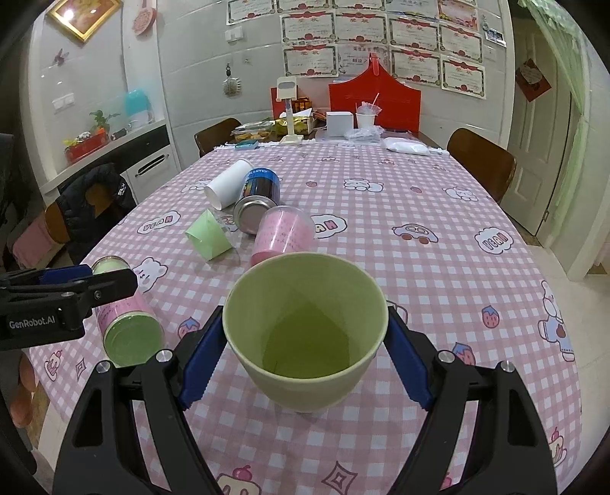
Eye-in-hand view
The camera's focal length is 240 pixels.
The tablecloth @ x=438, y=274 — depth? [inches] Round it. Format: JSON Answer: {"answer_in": 10}
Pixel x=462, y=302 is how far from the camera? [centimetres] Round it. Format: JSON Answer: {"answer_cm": 22}
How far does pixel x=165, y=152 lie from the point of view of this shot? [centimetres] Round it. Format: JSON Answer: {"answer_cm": 127}
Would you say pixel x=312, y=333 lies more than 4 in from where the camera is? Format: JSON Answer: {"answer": true}
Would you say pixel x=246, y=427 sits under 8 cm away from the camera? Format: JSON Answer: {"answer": false}
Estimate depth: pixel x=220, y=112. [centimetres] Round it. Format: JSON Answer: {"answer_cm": 117}
